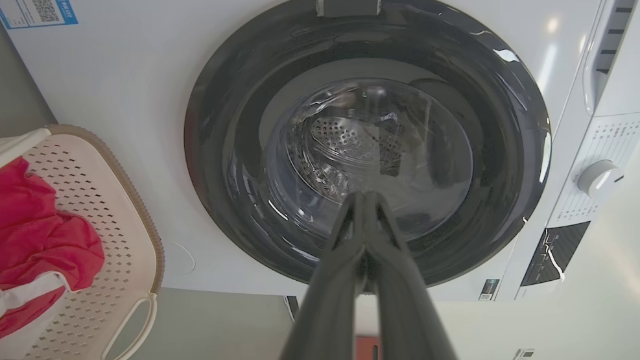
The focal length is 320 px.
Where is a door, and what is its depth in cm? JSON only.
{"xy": [226, 144], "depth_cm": 45.8}
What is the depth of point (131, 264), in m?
0.521
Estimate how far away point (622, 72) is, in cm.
42.1
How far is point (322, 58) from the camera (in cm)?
39.9
